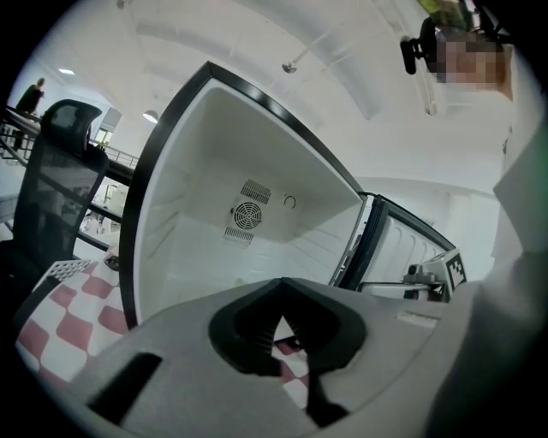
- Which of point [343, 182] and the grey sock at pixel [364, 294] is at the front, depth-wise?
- This image doesn't seem to have a grey sock in it.
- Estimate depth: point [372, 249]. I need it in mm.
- 256 mm
